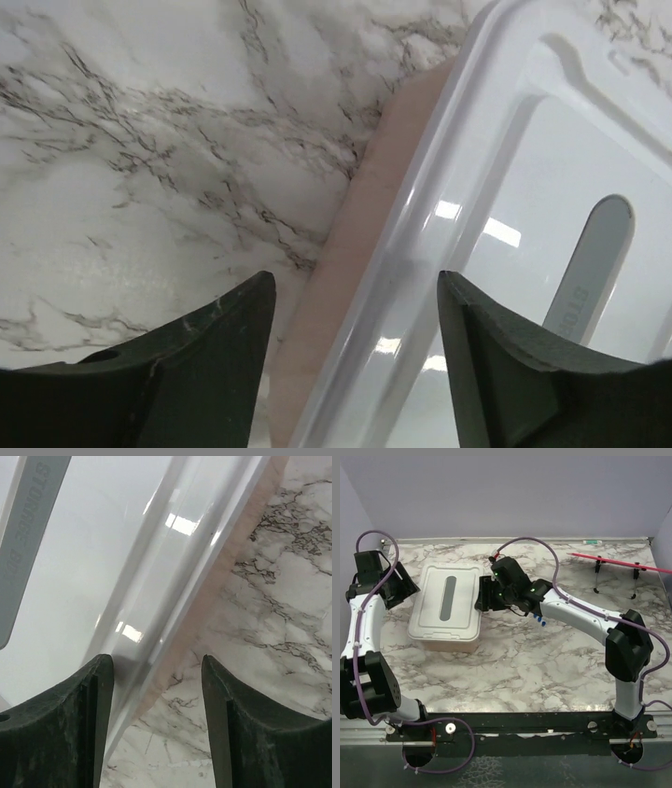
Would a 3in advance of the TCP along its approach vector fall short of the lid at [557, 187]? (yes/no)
no

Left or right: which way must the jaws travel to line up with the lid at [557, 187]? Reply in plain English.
The lid at [557, 187]? right.

